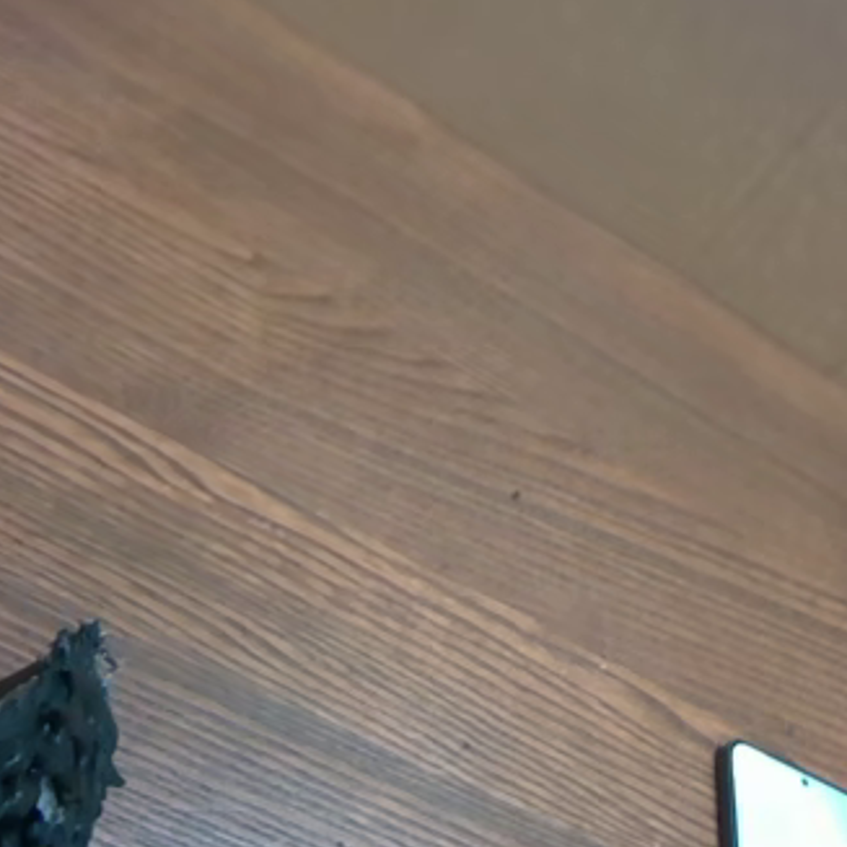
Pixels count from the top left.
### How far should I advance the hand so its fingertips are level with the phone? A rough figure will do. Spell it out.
One hundred forty-one millimetres.

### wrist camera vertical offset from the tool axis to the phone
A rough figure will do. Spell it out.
Two hundred six millimetres down.

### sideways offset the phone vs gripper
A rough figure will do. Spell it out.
One hundred three millimetres to the right.

